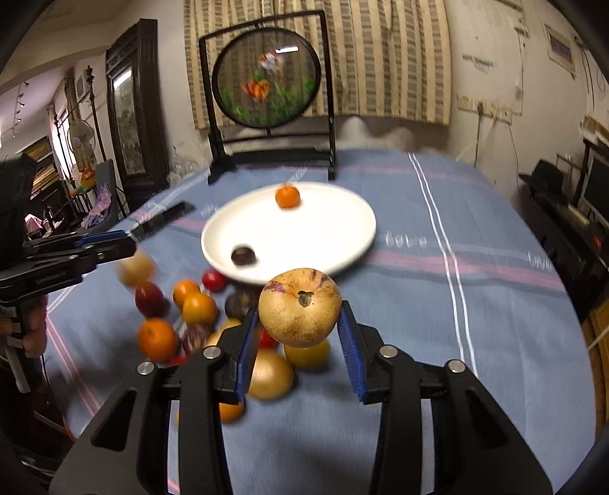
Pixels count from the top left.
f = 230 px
Q: What's the as-the-crow-flies distance from the spot at pixel (317, 350) to the spot at pixel (450, 112) in mm? No need to be exact.
A: 1089
Q: Need to know the nearer one: the spot at pixel (450, 112) or the spot at pixel (398, 186).
A: spot at pixel (398, 186)
Q: distance from the spot at pixel (402, 305) to the spot at pixel (398, 186) in mm? No need to be exact.
A: 311
